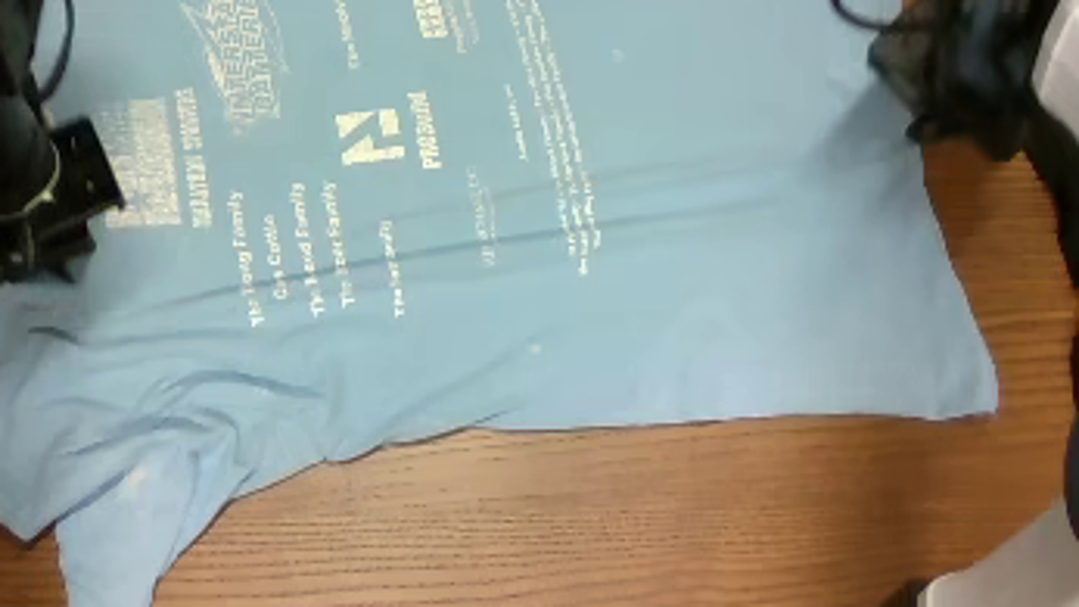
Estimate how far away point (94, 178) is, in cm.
76.9
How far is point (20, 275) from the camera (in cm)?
77.0
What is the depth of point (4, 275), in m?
0.764
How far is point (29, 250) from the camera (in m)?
0.757
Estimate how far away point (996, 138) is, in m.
0.812
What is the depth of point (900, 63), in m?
0.822
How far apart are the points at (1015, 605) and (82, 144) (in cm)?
50.7
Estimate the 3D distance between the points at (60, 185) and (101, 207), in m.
0.024
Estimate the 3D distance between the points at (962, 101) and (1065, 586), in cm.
30.7
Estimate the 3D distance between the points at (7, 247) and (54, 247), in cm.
2.9
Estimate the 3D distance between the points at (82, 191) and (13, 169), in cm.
5.9
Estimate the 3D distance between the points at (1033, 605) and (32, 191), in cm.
49.9
